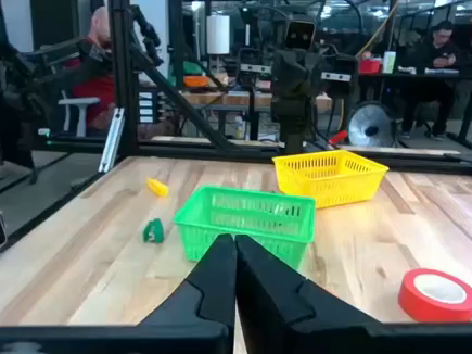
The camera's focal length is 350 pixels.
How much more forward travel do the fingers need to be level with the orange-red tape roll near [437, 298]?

17.5 centimeters

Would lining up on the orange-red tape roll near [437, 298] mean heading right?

yes

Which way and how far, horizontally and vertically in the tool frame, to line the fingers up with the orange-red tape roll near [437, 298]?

right 20.2 centimeters, down 14.7 centimeters

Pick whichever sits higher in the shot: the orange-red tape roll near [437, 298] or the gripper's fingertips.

the gripper's fingertips

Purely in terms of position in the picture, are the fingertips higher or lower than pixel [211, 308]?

higher

